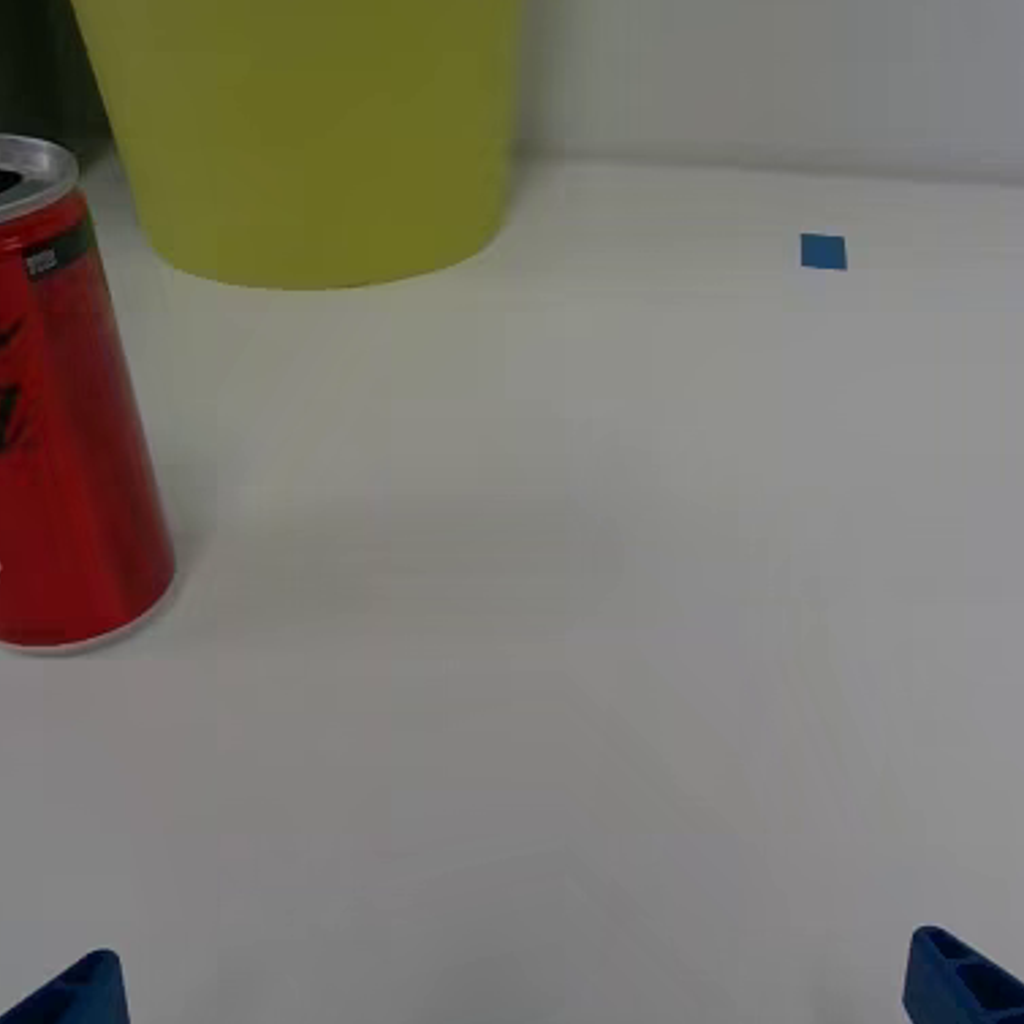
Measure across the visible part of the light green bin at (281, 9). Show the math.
True size ≈ 16.0 cm
Edge pixels: (85, 40), (520, 40)
Apparent size = 520 − 85 = 435 px
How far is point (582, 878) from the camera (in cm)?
21.0
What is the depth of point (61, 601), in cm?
24.4
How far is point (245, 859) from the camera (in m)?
0.212
